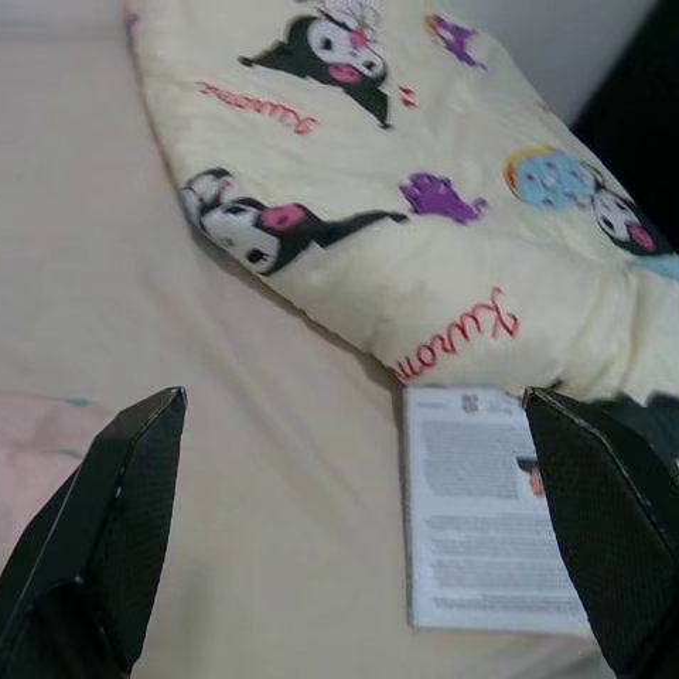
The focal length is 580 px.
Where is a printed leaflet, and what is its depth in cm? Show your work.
Pixel: (477, 508)
Endpoints: (494, 389), (500, 630)
Apparent size = sqrt((500 - 494)^2 + (630 - 389)^2) = 241 px
Actual size ≈ 20.5 cm
Distance from the camera = focal length * actual size / apparent size = 580 * 20.5 / 241 = 49.3 cm
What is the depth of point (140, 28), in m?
0.780
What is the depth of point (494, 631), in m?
0.461
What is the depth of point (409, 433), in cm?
53.3
